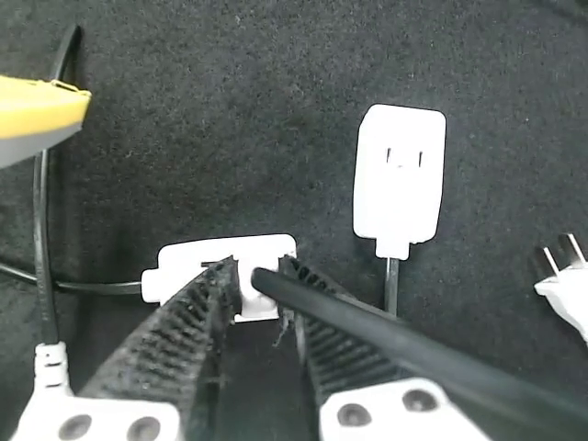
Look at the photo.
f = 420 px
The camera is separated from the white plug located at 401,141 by 6 in.
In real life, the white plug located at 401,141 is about 2 in long.
